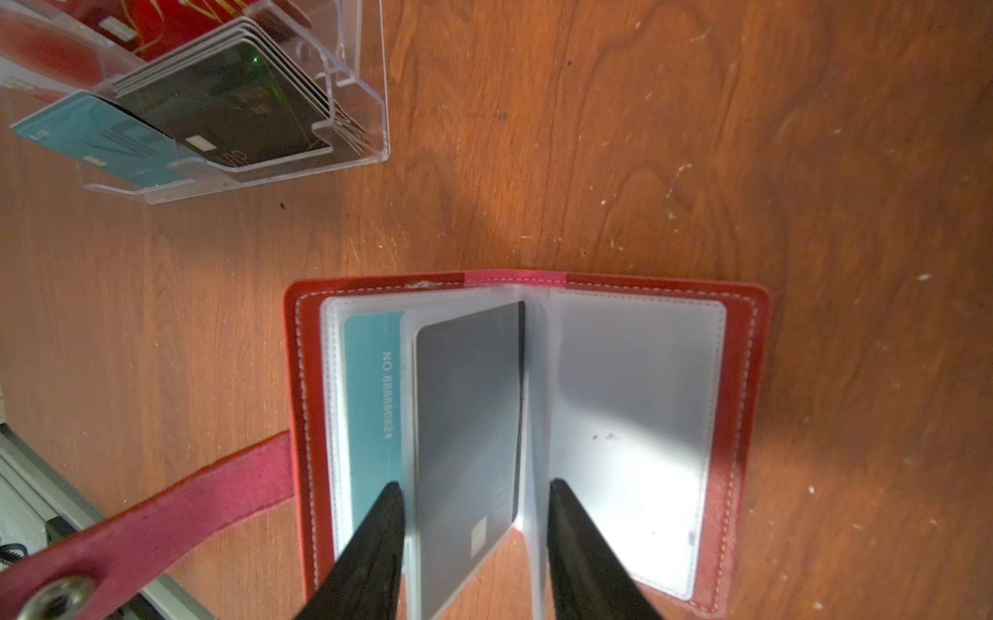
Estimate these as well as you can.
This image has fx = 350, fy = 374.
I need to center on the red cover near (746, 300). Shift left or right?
right
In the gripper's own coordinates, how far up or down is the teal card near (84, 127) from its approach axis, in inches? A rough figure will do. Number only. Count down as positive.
-3
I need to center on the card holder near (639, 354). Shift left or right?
right
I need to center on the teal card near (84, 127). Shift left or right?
left
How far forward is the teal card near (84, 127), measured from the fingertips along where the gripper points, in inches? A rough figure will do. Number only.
5
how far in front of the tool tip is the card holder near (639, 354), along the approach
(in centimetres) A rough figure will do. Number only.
3
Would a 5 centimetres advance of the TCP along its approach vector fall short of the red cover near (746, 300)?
No.
